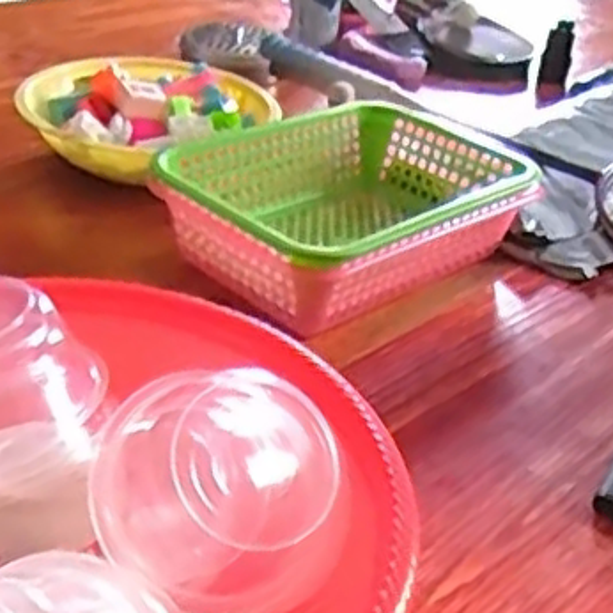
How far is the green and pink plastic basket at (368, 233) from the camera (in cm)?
89.5
